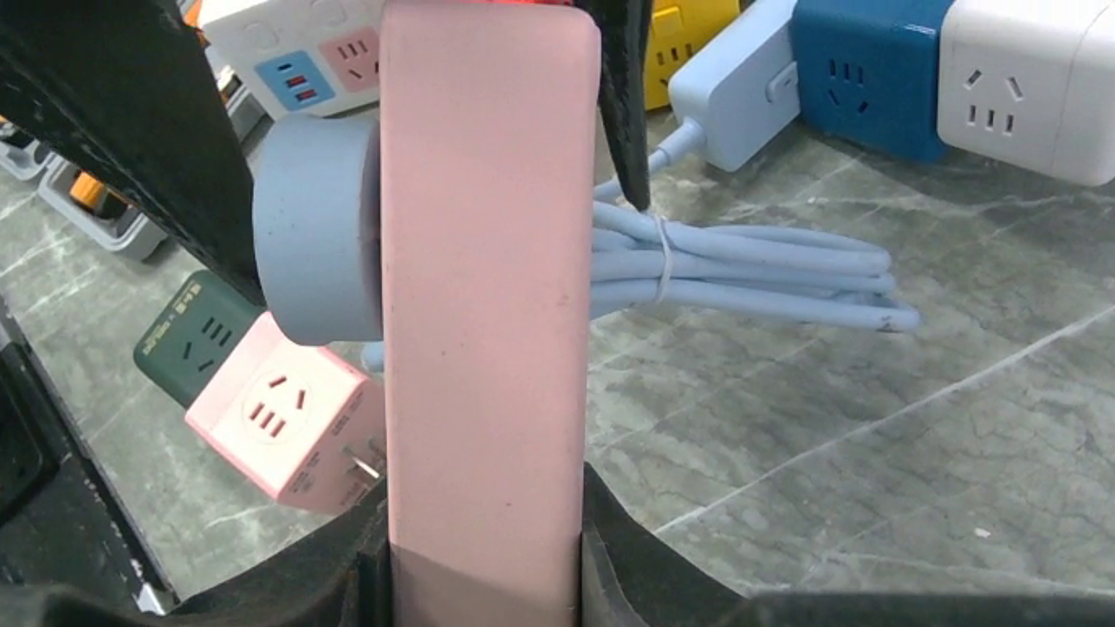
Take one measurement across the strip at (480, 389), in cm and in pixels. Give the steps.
Real size ≈ 2.6 cm
Opposite edges: (386, 389), (584, 389)
Apparent size = 584 − 386 = 198 px
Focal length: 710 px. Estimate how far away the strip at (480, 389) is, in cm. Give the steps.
Depth = focal length × real size / apparent size = 710 × 2.6 / 198 = 9.3 cm
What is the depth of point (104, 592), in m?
0.354
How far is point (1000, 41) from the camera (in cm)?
21.6
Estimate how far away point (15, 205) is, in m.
0.512
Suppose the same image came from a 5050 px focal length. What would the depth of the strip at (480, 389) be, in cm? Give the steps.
Depth = focal length × real size / apparent size = 5050 × 2.6 / 198 = 66.3 cm
